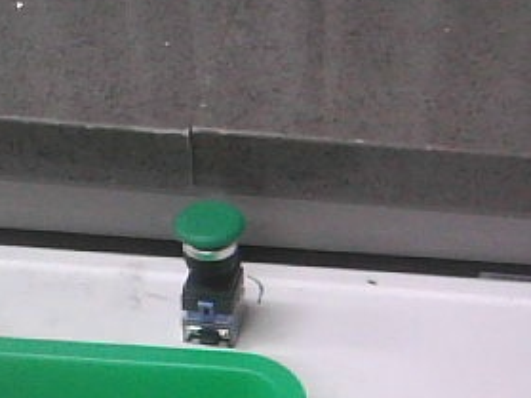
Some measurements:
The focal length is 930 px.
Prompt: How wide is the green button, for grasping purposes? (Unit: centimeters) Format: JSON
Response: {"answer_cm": 3.6}

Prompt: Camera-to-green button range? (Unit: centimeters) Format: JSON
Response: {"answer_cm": 49.4}

